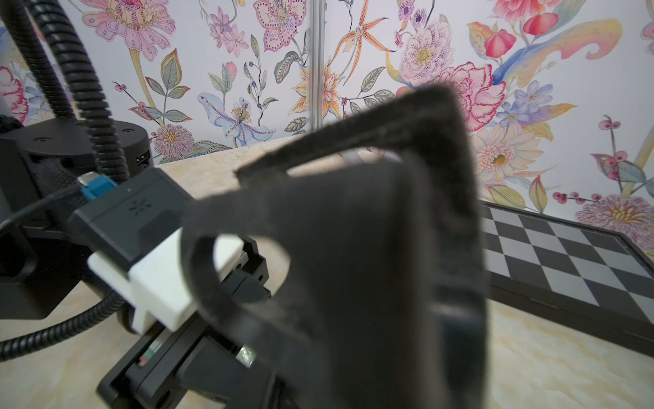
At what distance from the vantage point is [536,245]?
289mm

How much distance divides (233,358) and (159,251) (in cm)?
7.6

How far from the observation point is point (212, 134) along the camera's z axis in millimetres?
621

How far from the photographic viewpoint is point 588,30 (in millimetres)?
322

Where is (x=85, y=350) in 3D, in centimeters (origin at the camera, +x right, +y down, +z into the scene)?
(-21.4, 13.3, 21.0)

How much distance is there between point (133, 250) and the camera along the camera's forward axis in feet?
0.239

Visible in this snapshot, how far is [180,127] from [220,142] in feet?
0.326

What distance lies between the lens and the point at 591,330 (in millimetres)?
233

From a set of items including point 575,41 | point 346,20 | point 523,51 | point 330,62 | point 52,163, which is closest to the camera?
point 52,163

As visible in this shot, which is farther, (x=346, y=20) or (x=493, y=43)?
(x=346, y=20)

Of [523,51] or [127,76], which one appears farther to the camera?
[127,76]

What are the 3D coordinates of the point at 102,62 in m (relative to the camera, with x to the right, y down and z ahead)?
(-0.432, -0.247, 0.454)

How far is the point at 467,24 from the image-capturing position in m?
0.420

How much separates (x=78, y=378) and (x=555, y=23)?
27.24 inches

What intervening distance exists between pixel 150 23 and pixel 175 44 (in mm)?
51

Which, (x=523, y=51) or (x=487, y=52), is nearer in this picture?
(x=523, y=51)

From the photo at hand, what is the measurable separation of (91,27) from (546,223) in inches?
32.57

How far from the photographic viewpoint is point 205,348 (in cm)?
11.7

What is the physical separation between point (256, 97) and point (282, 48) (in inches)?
5.83

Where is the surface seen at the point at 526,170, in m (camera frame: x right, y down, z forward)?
(0.376, -0.044, 0.415)

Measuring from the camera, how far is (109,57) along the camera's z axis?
0.456 m

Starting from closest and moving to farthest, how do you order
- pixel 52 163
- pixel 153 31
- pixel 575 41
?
pixel 52 163
pixel 575 41
pixel 153 31

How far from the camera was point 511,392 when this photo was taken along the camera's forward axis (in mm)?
196
